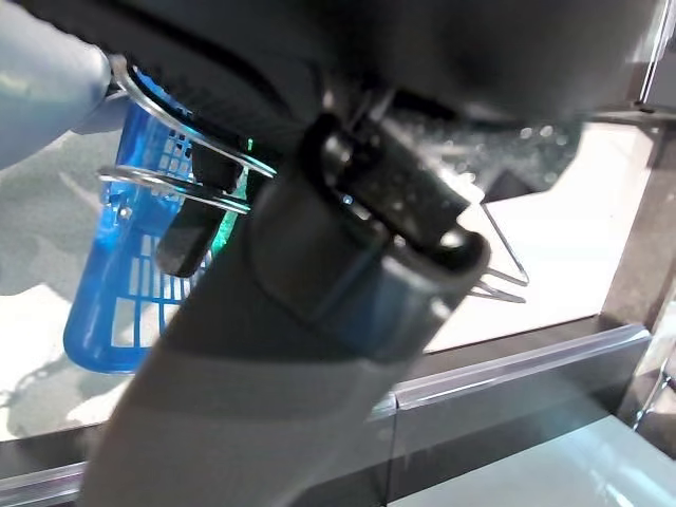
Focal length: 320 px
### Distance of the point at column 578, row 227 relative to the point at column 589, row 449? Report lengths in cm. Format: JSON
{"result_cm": 63.2}

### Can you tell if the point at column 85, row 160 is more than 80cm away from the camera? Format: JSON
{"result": false}

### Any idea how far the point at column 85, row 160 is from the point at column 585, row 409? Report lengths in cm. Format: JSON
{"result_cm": 131.3}

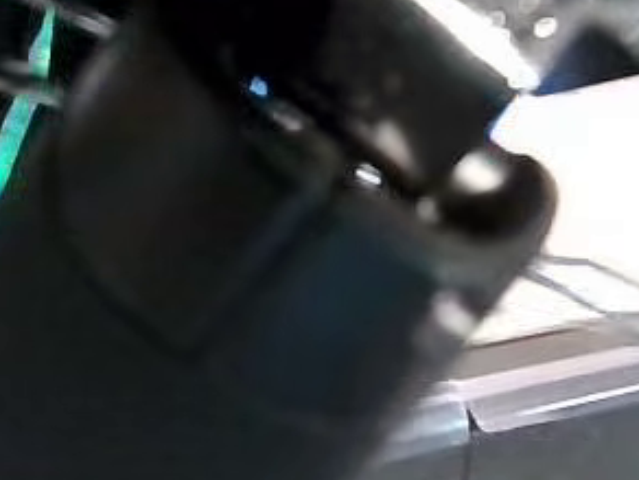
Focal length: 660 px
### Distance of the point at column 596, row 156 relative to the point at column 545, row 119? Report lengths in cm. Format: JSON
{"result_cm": 8.3}

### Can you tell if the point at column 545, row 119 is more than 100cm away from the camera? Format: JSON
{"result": false}

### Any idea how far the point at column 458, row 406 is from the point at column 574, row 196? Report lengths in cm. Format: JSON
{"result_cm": 28.6}

